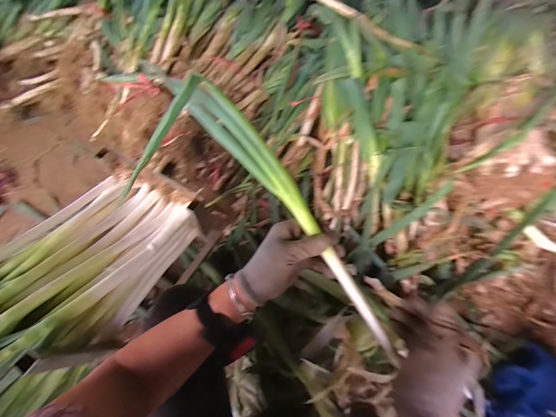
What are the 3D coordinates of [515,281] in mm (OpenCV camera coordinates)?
(695, 214, 750)

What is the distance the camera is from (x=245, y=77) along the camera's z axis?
871 millimetres

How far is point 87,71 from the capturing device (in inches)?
39.34

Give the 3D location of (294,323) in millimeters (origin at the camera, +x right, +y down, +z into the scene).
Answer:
(40, 269, 600)

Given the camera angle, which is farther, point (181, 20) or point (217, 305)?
point (181, 20)

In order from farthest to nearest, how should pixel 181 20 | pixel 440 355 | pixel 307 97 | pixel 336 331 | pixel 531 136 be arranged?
1. pixel 181 20
2. pixel 307 97
3. pixel 531 136
4. pixel 336 331
5. pixel 440 355

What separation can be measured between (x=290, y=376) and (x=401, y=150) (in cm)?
56.0

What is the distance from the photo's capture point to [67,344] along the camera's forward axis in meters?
0.445

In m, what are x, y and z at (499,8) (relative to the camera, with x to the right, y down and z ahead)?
(0.614, -0.555, 0.710)

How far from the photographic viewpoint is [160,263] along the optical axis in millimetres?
617

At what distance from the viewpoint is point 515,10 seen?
0.717 metres

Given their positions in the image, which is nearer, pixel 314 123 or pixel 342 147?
pixel 342 147

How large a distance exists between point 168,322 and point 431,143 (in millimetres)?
697

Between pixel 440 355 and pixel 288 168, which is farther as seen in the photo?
pixel 288 168

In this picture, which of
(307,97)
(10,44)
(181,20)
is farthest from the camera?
(10,44)

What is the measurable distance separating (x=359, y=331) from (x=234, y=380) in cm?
35.9

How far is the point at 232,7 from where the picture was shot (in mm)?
961

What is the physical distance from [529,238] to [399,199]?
0.438 meters

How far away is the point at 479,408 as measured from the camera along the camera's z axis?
1.990 ft

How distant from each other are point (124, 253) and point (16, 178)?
856 mm

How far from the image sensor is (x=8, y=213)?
0.935m

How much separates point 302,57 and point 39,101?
117.7 cm

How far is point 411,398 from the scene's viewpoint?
0.267 meters
